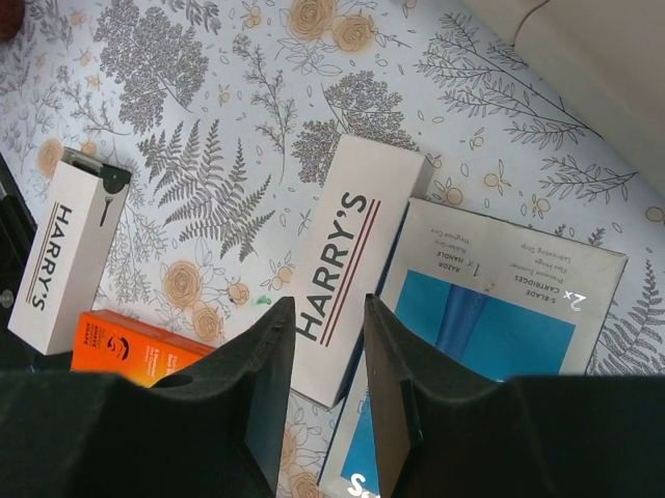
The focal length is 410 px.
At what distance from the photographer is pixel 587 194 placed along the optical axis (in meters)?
0.234

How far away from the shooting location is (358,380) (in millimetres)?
242

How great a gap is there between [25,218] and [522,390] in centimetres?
51.6

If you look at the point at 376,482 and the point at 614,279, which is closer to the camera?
the point at 614,279

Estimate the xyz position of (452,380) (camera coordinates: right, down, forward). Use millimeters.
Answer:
(22, 23, 75)

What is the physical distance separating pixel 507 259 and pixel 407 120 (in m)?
0.118

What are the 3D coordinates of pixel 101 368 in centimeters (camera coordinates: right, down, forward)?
(-19.4, 9.7, 33.8)

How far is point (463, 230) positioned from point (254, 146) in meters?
0.180

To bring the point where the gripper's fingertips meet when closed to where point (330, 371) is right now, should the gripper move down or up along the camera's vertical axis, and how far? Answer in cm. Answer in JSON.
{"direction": "down", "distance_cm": 5.4}

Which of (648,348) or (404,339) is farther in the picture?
(648,348)

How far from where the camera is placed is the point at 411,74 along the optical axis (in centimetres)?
27.6

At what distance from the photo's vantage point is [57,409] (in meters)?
0.032

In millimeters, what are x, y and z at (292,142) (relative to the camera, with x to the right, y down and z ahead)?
(-30, -84, 308)

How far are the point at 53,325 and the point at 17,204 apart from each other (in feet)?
0.541

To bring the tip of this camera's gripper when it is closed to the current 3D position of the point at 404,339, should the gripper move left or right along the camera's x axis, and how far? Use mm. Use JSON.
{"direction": "right", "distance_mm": 19}

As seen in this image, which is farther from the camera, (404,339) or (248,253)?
(248,253)

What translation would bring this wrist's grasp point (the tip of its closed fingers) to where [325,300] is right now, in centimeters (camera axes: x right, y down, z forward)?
(-0.3, 1.0, 10.6)

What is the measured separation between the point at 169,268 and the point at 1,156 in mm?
274

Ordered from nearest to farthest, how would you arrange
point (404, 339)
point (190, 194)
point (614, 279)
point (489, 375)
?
point (404, 339), point (614, 279), point (489, 375), point (190, 194)

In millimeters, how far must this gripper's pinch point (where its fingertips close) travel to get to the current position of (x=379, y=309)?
28

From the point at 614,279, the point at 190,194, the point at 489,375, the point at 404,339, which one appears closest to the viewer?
the point at 404,339

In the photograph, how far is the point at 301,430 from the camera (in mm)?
295

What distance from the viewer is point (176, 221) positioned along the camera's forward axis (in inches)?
13.63

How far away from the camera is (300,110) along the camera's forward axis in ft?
1.005

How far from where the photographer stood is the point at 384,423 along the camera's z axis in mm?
91

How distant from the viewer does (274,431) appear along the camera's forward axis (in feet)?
0.321

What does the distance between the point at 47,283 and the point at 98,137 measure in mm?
144
